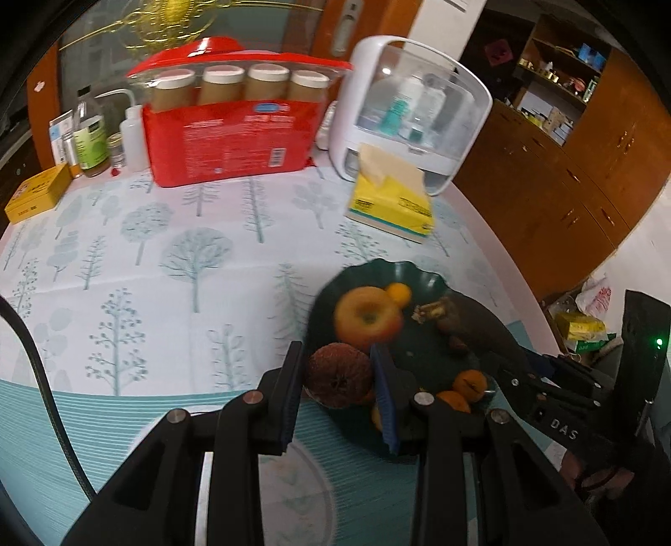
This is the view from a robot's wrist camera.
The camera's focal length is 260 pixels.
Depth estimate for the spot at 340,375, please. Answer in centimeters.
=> 10.5 cm
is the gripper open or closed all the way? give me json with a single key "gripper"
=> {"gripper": "open"}
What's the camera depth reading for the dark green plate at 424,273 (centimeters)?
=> 32.9 cm
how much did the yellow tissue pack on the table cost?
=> can't tell from the photo
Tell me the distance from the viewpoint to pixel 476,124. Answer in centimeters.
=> 36.1 cm
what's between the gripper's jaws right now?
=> a round, wrinkled brown fruit
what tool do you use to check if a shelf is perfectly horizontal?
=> a spirit level
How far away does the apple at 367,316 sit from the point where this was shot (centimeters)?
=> 23.3 cm
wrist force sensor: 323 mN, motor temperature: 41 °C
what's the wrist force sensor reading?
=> the wrist force sensor reads 323 mN.
